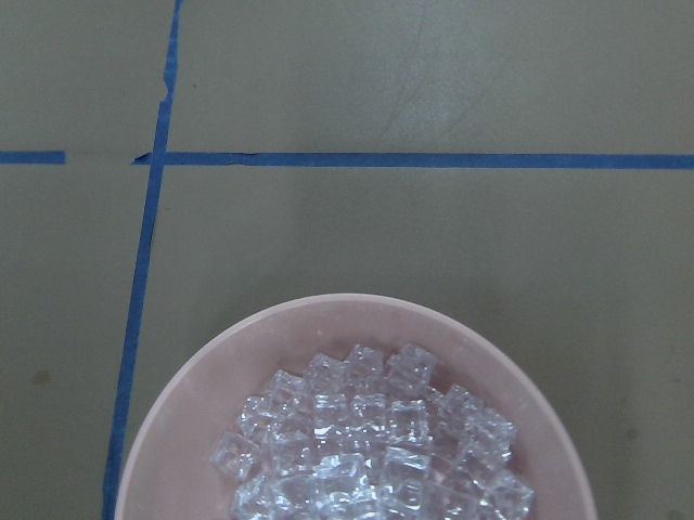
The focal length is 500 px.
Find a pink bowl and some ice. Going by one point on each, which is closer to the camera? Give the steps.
Pink bowl: pixel (169, 482), depth ~ 24.8 cm
Ice: pixel (234, 457), depth ~ 27.7 cm
Compare the depths: 24.8 < 27.7
Closer: pink bowl
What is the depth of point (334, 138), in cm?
35.3
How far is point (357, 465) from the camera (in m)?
0.264
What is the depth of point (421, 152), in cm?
34.5
